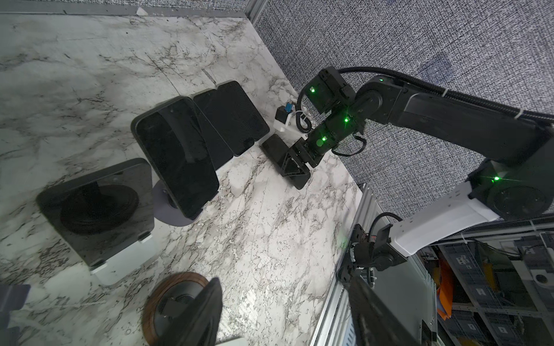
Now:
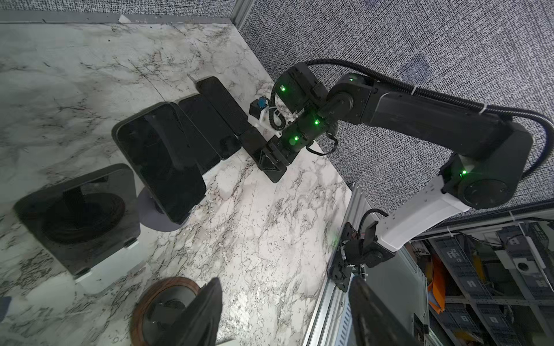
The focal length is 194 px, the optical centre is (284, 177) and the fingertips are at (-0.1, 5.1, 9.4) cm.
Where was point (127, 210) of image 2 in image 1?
[140, 202]
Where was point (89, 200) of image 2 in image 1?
[104, 192]
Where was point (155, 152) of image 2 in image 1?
[171, 146]
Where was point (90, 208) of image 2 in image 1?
[106, 200]
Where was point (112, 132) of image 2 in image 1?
[132, 126]
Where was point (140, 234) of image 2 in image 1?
[153, 228]
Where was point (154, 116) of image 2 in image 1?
[171, 111]
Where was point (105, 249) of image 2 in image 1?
[119, 241]
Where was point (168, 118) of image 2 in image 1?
[182, 112]
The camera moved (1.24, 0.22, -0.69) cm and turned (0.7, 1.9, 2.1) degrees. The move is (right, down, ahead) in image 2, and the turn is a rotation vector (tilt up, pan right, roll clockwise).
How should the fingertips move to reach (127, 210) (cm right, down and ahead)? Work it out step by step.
Match in image 1: (140, 202)
Lens distortion: small
Corrected for the turn = (140, 202) rotated by (-0.7, -1.9, -2.1) degrees = (131, 211)
Disparity in x = 131 - 127 = 4 px, too small to triangulate
Estimated depth: about 21.1 cm
Right of the camera: about -17.2 cm
Down from the camera: about 3.3 cm
Offset = (right, down, depth) - fingertips = (-17.2, 3.3, 21.1) - (-0.1, 5.1, 9.4) = (-17.1, -1.8, 11.7) cm
Would closing now pinch that exact spot? no
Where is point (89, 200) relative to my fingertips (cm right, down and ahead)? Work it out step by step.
Match in image 1: (104, 192)
Lens distortion: small
Corrected for the turn = (104, 192) rotated by (-0.7, -1.9, -2.1) degrees = (92, 202)
Disparity in x = 92 - 89 = 3 px, too small to triangulate
Estimated depth: about 16.3 cm
Right of the camera: about -16.5 cm
Down from the camera: about 1.8 cm
Offset = (right, down, depth) - fingertips = (-16.5, 1.8, 16.3) - (-0.1, 5.1, 9.4) = (-16.4, -3.3, 6.9) cm
Would closing now pinch that exact spot? no
